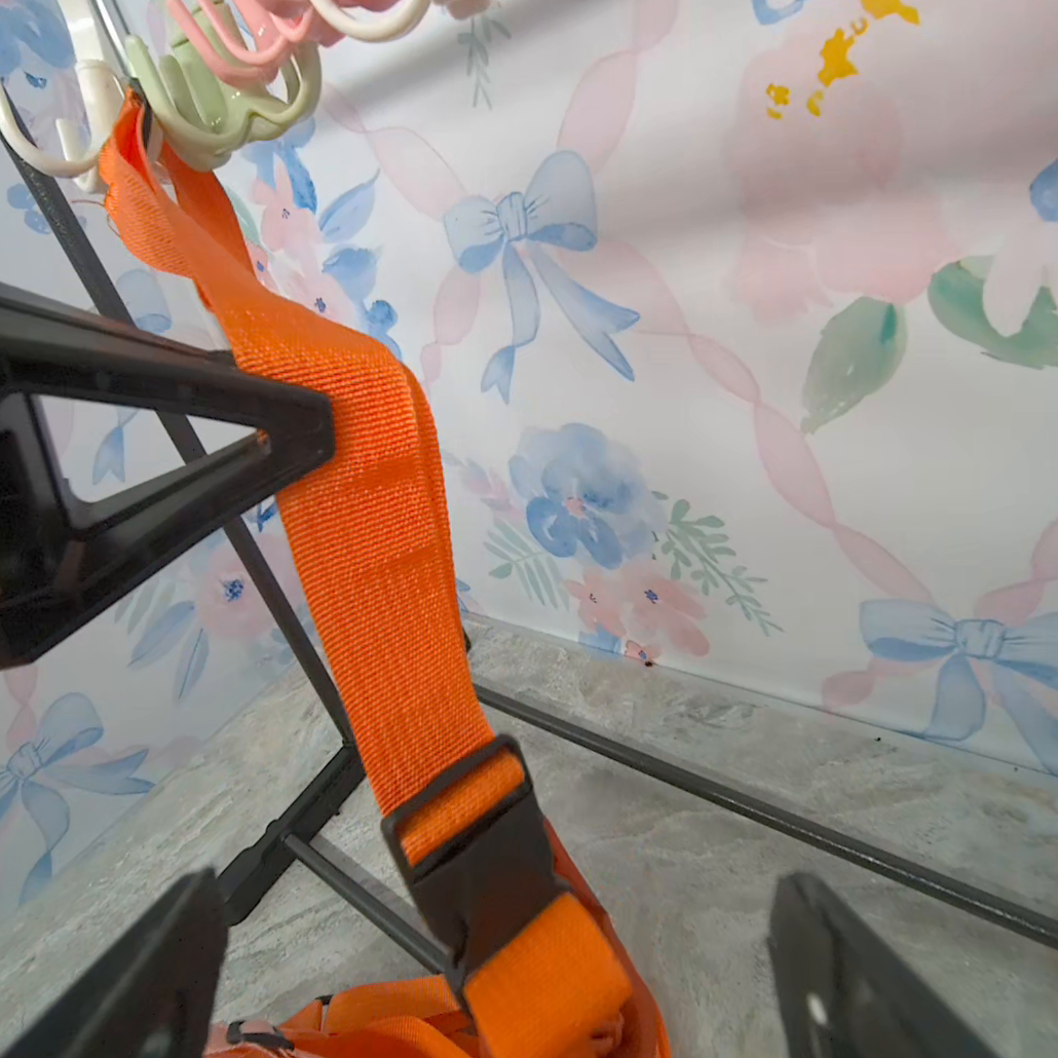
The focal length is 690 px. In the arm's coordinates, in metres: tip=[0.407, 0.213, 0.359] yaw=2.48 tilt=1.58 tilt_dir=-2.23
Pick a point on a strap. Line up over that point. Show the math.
Strap: pixel (474, 786)
Where the gripper would land: below the image
Gap right in the image ≈ -0.032 m
Gap up in the image ≈ 0.090 m
Image right, in the arm's axes = (cos(yaw), sin(yaw)) = (cos(2.48), sin(2.48)) = (-0.789, 0.614)
Image up, in the arm's axes = (-sin(yaw), cos(yaw)) = (-0.614, -0.789)
Move = gap right × image right + gap up × image up = -0.032 × (-0.789, 0.614) + 0.090 × (-0.614, -0.789) = (-0.030, -0.091) m
Goal = tip + move = (0.407, 0.213) + (-0.030, -0.091) = (0.377, 0.122) m
Distance to move = √((-0.030)² + (-0.091)²) = 0.096 m
Lined up before the move (within 0.02 m)? 0.096 ≥ 0.02, so no
